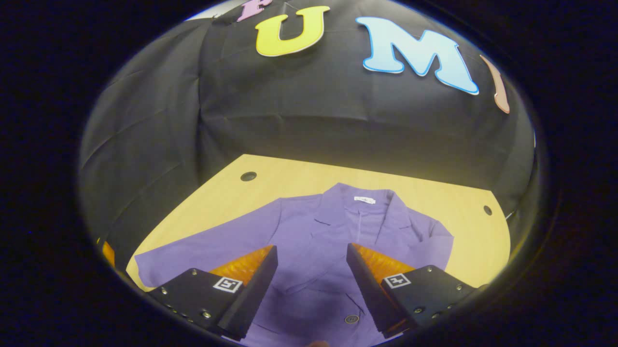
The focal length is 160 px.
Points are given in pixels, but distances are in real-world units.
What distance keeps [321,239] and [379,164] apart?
0.33m

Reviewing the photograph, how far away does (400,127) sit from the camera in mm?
364

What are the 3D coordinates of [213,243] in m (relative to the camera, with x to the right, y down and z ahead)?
(-0.189, 0.147, 0.236)

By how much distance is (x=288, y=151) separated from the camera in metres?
0.56

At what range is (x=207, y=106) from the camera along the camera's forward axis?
0.57m

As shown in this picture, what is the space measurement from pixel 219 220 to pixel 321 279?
259 millimetres

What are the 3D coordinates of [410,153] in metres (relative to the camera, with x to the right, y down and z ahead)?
(0.307, -0.081, 0.397)

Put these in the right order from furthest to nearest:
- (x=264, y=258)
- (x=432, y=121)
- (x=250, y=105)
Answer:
(x=250, y=105) → (x=432, y=121) → (x=264, y=258)

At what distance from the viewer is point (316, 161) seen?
0.54m

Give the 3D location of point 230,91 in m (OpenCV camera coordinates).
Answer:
(-0.329, -0.406, 0.487)

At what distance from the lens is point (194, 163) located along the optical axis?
733mm

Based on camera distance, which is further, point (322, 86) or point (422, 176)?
point (422, 176)

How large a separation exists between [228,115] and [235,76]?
20.4 cm

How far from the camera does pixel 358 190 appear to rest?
378 millimetres

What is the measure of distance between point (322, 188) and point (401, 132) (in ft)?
0.96

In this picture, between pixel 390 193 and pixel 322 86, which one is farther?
pixel 322 86

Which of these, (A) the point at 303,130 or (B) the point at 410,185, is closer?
(B) the point at 410,185

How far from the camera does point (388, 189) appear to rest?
353 millimetres

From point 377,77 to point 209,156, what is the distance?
2.929 feet

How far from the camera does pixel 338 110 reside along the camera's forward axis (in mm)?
409

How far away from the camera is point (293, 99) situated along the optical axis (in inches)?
17.23

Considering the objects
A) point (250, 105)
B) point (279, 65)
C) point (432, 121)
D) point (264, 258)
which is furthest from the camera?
point (250, 105)

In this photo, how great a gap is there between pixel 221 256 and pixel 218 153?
0.67 m
